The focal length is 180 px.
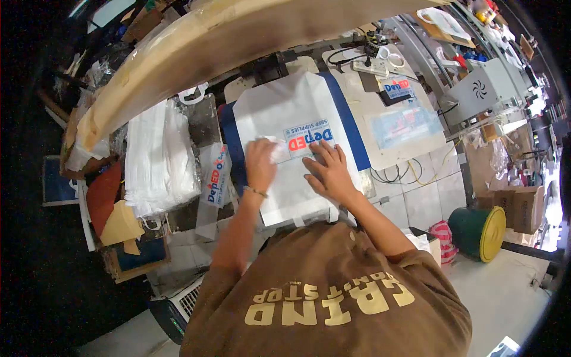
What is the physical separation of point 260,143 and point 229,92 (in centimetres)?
38.5

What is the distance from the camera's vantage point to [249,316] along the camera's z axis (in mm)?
198

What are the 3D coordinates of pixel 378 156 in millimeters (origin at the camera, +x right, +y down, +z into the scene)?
(297, -81, 607)

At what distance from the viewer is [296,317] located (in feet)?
0.611

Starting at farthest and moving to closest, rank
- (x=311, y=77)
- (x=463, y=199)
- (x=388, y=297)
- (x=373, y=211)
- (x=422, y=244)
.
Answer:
(x=463, y=199), (x=422, y=244), (x=311, y=77), (x=373, y=211), (x=388, y=297)

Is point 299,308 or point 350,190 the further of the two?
point 350,190

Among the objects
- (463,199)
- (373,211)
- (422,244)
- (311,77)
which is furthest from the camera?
(463,199)

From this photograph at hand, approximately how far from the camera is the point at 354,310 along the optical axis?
0.617ft

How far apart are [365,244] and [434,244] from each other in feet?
2.611

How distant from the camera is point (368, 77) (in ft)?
1.992

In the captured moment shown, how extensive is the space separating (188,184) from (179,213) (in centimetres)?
16.5

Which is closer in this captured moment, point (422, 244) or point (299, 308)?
point (299, 308)

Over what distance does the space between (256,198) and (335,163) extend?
0.213 meters

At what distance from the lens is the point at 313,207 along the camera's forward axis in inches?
19.66

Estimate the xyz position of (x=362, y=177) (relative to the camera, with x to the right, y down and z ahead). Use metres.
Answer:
(0.185, -0.004, 0.489)

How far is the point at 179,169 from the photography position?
57.7 cm

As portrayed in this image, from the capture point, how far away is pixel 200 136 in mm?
657

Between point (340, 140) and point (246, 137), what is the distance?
10.62 inches

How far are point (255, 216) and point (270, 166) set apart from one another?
13.2 centimetres

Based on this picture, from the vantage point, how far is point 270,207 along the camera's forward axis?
505 millimetres

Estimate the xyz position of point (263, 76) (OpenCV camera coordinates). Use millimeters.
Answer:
(-117, -379, 591)

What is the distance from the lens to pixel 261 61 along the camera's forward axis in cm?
59.3

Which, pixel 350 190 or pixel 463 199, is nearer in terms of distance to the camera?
pixel 350 190
